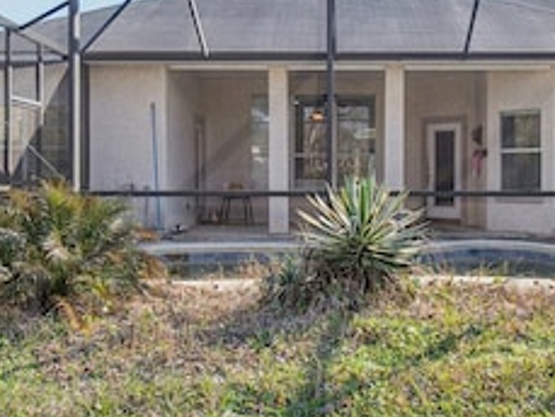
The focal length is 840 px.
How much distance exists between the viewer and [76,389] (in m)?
4.55

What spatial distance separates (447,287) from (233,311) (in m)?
1.78

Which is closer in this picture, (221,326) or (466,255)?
(221,326)

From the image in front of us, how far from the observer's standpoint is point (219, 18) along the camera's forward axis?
1444 cm

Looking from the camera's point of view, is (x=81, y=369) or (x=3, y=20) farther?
(x=3, y=20)

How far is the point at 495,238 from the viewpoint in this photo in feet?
42.5

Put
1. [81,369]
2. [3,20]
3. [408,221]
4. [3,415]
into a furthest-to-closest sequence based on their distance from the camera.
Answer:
[3,20] → [408,221] → [81,369] → [3,415]

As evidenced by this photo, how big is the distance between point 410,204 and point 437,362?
33.8 feet

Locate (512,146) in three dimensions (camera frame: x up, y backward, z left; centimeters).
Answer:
(108, -1442, -412)

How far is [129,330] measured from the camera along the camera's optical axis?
18.6ft

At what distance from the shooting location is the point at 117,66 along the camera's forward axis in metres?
13.9

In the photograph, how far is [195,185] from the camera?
1607 cm

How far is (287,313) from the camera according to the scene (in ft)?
19.9

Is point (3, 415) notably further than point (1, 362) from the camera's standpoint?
No

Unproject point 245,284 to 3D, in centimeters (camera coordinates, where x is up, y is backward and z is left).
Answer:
(-64, -714, 25)

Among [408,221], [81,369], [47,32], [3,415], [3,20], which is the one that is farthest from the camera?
[47,32]

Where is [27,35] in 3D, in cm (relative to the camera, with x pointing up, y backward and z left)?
(221, -1091, 314)

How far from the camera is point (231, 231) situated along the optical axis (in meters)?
14.7

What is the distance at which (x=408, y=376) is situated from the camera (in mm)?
4603

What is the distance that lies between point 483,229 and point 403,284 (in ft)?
29.0

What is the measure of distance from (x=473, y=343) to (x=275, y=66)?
29.4 ft

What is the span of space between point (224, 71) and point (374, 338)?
10.2 metres

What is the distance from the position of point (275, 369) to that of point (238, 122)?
12.0 m
